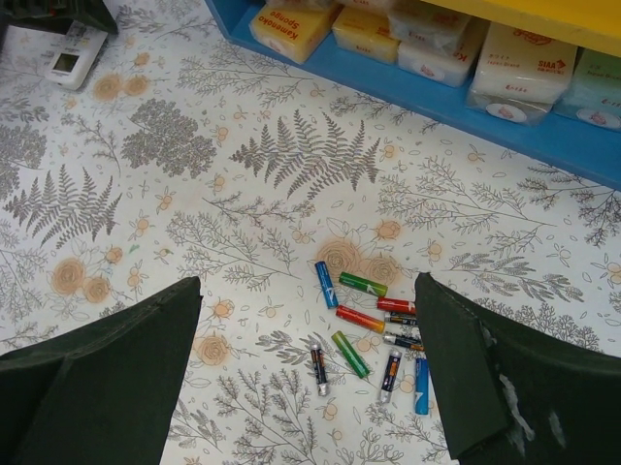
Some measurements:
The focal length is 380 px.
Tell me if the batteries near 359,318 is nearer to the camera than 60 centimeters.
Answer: Yes
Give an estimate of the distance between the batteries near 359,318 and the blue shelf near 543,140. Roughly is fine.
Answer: About 23 centimeters
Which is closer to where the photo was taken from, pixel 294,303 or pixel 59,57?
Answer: Pixel 294,303
